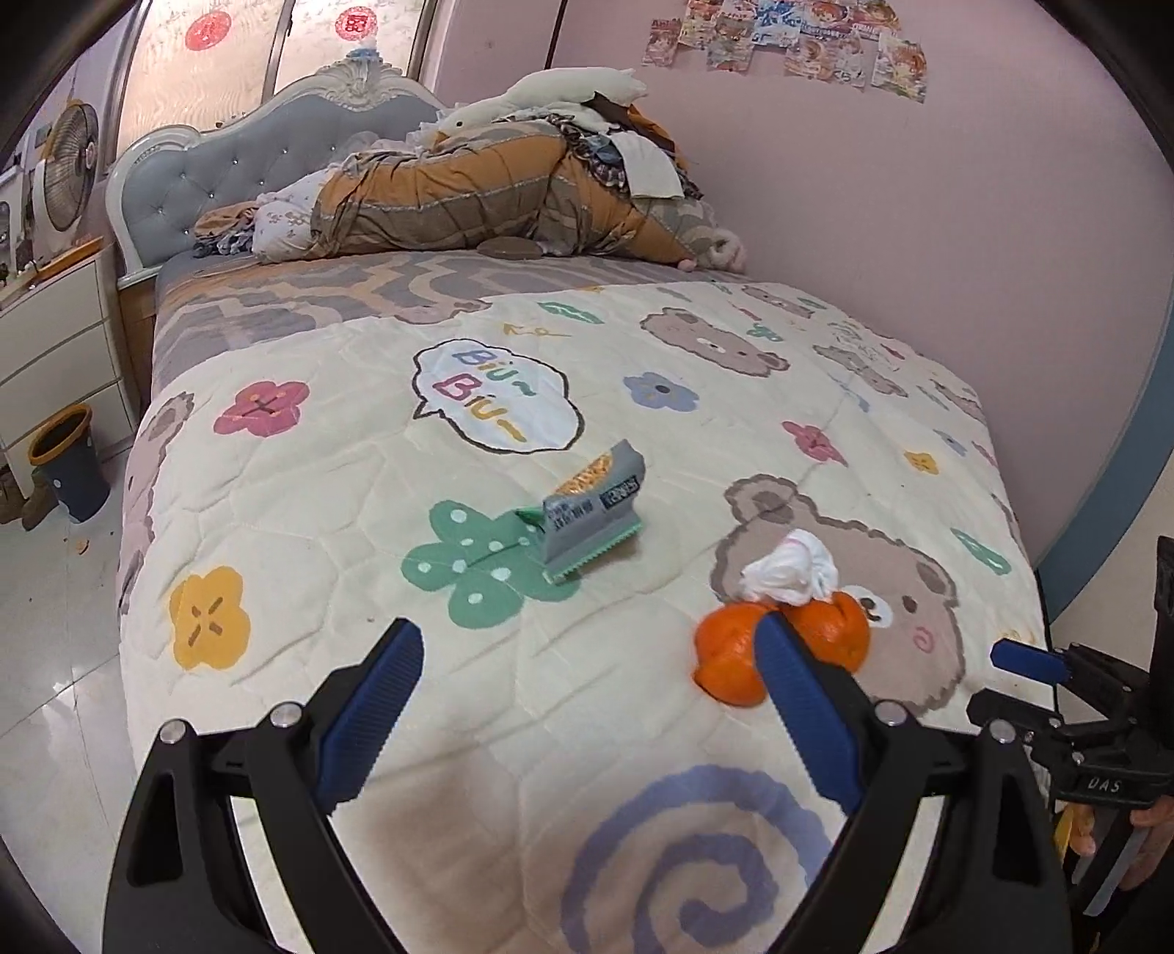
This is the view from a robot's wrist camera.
**What horizontal direction, left or right, takes the crumpled white tissue to the grey-green snack wrapper in this picture?**
left

**is the grey-green snack wrapper too wide for a gripper opening of 8.2cm? Reply YES or NO.**
NO

